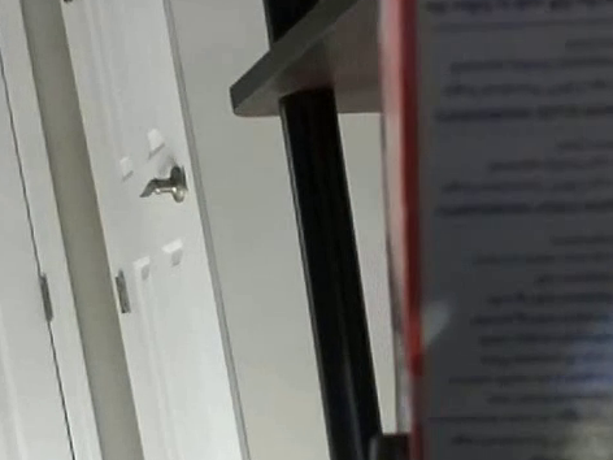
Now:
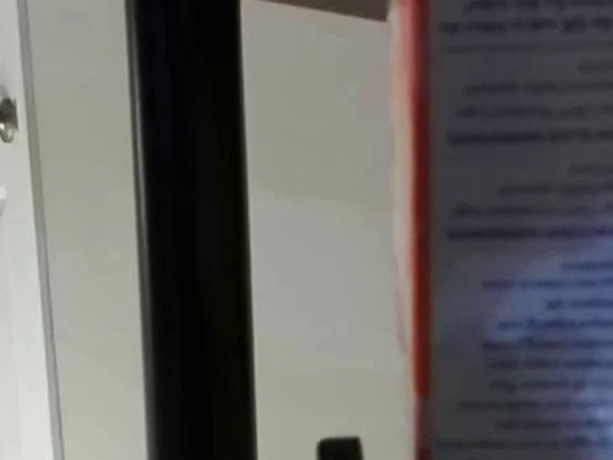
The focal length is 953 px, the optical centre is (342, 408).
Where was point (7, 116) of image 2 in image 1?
[177, 180]
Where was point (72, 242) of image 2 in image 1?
[239, 276]
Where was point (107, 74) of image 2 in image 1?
[255, 137]
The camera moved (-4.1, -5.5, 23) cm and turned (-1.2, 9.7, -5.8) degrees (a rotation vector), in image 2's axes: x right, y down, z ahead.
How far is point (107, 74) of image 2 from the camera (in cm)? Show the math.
In image 1: (255, 137)
Lens distortion: small
Corrected for the turn = (255, 137) rotated by (1.2, -9.7, 5.8) degrees = (118, 91)
Parallax in y = 91 - 74 = 17 px
Pixels from centre = 91 - 408 = -317 px
Depth = (focal length * move down - pixels from centre * move ahead) / parallax = (953 * (-5.5) - (-317) * 23) / 17 = (-5241.5 - (-7291)) / 17 = 2049.5 / 17 = 120.6 cm
